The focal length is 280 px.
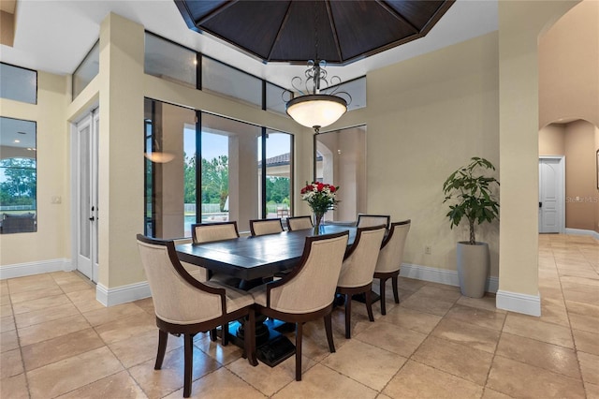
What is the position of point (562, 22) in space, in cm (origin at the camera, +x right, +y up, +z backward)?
(486, 325, -522)

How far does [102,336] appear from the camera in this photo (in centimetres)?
255

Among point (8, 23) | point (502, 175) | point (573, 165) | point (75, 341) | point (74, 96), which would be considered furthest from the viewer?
point (573, 165)

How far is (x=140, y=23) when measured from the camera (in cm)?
345

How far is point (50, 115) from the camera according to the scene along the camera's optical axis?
15.1 feet

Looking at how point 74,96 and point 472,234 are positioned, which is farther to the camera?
point 74,96

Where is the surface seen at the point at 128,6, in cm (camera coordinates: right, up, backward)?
(-188, 213, -312)

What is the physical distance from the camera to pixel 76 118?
4.51m

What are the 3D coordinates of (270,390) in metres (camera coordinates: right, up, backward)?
(-0.18, -1.22, -1.82)

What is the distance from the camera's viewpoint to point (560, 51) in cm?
548

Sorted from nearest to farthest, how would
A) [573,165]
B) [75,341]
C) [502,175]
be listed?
[75,341]
[502,175]
[573,165]

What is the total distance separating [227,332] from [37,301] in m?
2.73

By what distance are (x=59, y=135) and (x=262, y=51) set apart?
4148 mm

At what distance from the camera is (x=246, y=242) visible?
9.36 feet

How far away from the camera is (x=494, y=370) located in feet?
6.61

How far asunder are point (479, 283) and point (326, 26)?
3.36 meters

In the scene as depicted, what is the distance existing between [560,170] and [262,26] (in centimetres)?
1027

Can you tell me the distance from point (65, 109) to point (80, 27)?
1.85 m

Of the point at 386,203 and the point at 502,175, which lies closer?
the point at 502,175

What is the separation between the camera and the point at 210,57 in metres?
4.38

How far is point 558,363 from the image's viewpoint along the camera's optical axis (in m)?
2.09

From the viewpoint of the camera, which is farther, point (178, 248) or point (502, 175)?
point (502, 175)

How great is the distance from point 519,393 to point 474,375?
0.84ft
